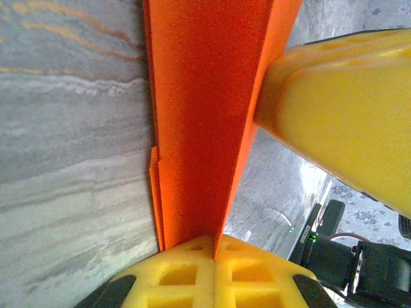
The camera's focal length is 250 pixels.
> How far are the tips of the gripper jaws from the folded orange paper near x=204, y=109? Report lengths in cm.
about 5.7 centimetres
